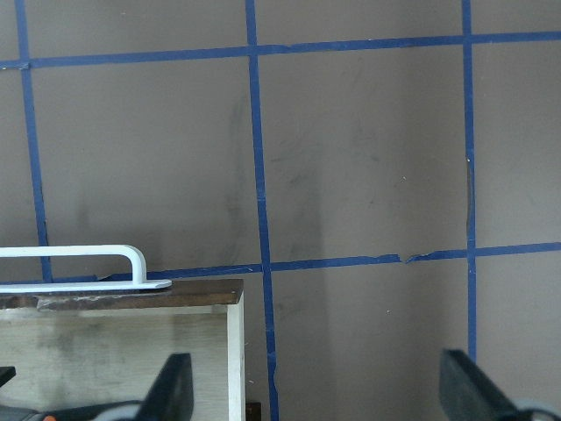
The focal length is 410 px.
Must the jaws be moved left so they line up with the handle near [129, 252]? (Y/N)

Y

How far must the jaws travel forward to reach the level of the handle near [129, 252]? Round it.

16 centimetres

